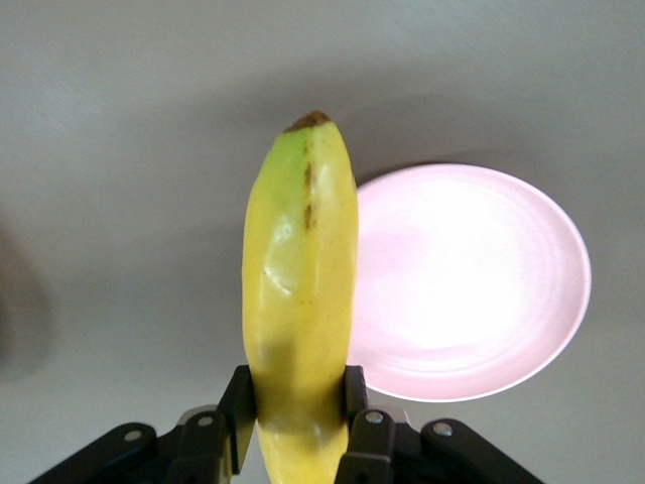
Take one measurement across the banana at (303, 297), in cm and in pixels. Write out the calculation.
True size ≈ 3.7 cm
Edge pixels: (243, 294), (352, 300)
Size in the image = sqrt((352 - 243)^2 + (300 - 294)^2) = 109 px
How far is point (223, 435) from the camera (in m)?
0.111
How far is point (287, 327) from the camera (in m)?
0.125
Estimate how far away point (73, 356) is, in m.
0.390
